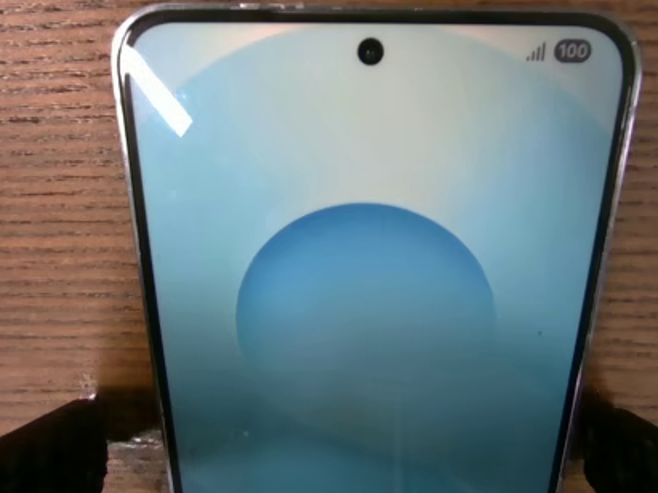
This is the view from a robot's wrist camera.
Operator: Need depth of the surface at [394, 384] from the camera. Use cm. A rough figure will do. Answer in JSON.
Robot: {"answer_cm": 9}
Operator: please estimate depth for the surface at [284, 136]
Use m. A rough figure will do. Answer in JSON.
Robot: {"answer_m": 0.07}
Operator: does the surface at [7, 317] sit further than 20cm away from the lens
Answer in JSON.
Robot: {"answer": false}
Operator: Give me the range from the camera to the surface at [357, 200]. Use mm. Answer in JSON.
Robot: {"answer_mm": 77}
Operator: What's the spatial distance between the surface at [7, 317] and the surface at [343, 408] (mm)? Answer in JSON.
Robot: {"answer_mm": 63}
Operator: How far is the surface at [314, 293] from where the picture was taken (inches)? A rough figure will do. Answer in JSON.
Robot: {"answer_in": 3}
